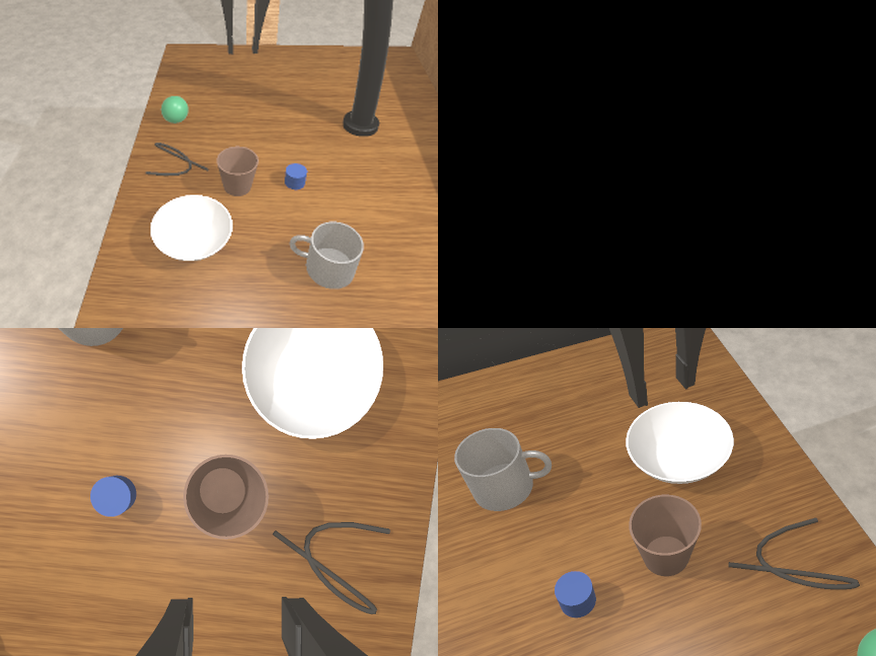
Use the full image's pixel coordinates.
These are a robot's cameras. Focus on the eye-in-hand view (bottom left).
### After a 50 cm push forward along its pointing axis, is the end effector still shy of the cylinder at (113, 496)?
Nope

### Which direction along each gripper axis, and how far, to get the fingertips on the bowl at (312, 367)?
11.5 cm right, then 17.4 cm up, then 32.1 cm forward

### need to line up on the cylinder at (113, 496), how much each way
12.3 cm left, then 1.8 cm up

